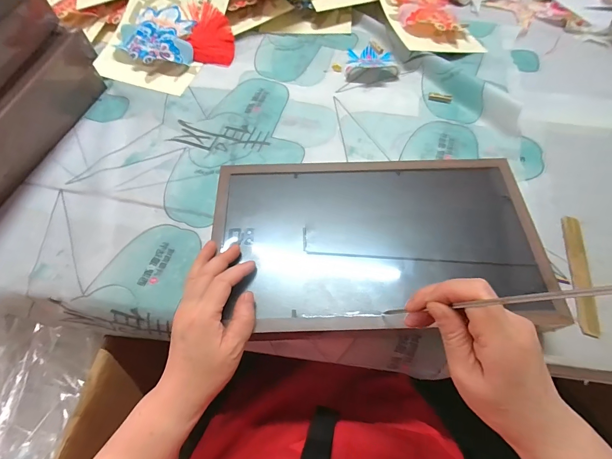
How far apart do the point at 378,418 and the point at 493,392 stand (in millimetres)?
278

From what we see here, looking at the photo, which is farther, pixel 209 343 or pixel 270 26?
pixel 270 26

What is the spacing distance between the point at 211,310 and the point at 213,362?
0.043m

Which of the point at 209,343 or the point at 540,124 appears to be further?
the point at 540,124

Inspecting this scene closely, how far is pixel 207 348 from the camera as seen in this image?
0.879 feet

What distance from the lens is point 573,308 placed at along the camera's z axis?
1.159 feet

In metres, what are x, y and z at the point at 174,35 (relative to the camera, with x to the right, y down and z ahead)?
(-0.227, -0.336, 0.557)

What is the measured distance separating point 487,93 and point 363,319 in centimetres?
39.5

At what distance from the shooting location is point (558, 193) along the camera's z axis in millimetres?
427

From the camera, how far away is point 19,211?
16.34 inches

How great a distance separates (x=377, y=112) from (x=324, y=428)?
449 mm

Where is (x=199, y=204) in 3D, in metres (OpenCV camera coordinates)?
(-0.137, -0.032, 0.414)

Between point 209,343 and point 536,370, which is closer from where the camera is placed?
point 536,370

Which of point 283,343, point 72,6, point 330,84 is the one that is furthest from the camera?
point 72,6

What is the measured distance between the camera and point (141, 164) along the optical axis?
0.457 metres

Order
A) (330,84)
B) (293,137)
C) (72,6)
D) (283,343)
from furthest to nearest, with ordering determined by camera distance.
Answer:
(72,6) > (330,84) > (293,137) > (283,343)

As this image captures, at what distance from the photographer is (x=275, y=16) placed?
23.75 inches

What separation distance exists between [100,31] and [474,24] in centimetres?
70.3

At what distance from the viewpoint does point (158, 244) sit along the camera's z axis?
39.3 centimetres

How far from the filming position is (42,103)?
1.442ft

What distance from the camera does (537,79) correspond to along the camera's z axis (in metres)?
0.545

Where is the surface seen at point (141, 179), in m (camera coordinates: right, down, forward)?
(-0.227, -0.069, 0.445)

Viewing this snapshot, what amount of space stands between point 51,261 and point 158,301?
14.8 cm
